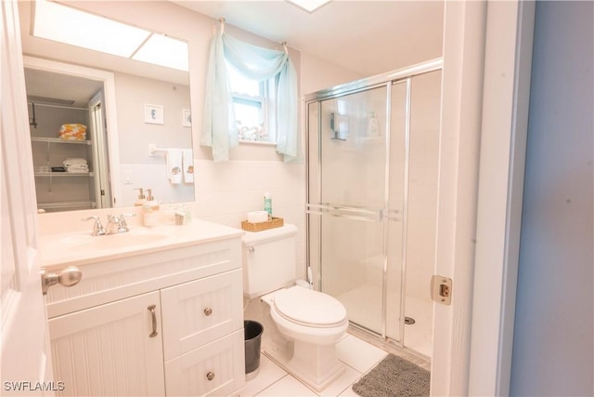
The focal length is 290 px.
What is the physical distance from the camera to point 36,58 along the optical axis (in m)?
1.31

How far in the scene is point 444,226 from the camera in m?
0.54

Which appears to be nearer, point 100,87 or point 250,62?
point 100,87

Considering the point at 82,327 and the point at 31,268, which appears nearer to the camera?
the point at 31,268

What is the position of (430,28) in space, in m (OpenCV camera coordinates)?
(0.90, -1.15, 1.94)

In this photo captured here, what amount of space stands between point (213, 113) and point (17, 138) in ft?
4.25

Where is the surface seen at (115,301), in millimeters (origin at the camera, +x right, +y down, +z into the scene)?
(-681, 387, 1079)

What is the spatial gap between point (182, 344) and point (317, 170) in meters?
1.58

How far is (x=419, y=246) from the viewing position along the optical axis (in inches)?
96.3

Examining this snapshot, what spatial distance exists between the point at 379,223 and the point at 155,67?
174 cm

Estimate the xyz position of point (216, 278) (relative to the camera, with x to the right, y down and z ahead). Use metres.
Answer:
(-0.38, 0.38, 1.35)

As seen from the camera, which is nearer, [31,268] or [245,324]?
[31,268]

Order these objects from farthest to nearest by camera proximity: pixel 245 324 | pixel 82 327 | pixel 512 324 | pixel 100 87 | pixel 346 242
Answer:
1. pixel 346 242
2. pixel 245 324
3. pixel 100 87
4. pixel 82 327
5. pixel 512 324

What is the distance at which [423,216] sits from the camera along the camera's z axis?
2389mm

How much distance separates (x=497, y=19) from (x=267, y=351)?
79.4 inches

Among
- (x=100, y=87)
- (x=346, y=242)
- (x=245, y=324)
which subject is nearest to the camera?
(x=100, y=87)

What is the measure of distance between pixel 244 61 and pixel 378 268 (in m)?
1.73

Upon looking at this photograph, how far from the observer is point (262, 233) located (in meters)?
1.84

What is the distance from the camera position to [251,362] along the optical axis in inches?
64.8

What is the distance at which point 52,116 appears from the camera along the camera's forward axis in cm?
135

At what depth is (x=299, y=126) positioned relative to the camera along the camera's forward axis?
2.27m

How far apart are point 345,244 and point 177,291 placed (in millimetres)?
1444

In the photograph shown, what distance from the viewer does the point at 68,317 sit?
3.25ft
